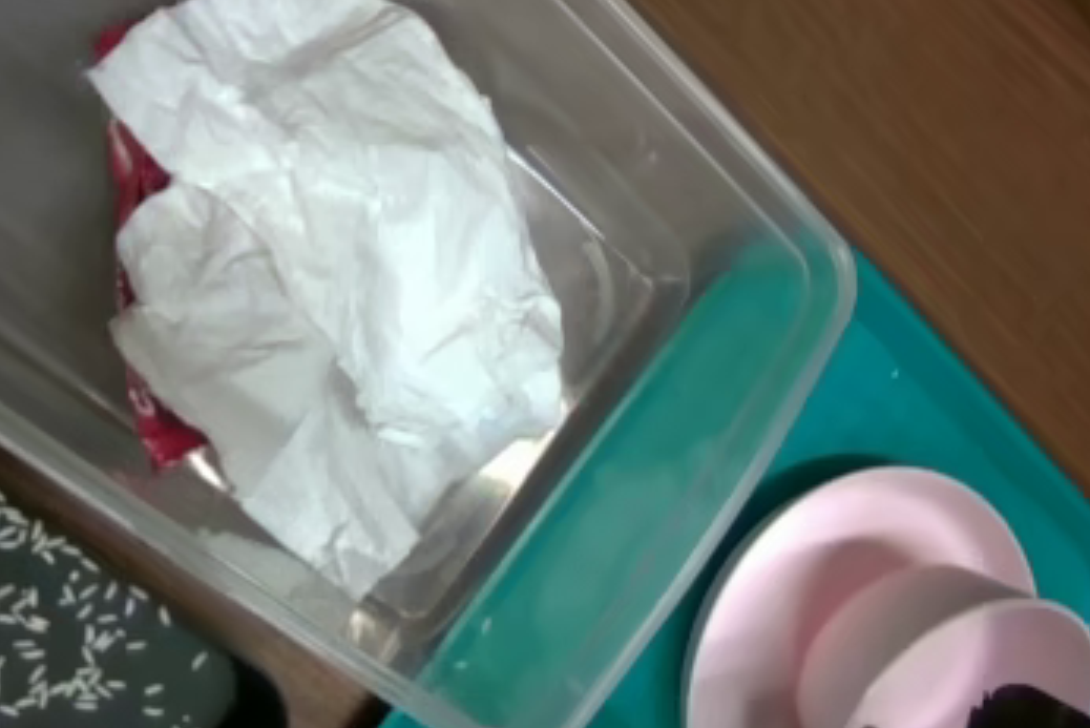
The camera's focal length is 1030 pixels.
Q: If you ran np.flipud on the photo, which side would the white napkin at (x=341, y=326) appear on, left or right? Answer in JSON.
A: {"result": "left"}
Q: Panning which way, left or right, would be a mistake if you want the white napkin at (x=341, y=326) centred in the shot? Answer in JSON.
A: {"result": "right"}
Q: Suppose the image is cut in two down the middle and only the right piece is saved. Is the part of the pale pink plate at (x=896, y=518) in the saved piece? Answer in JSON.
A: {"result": "yes"}
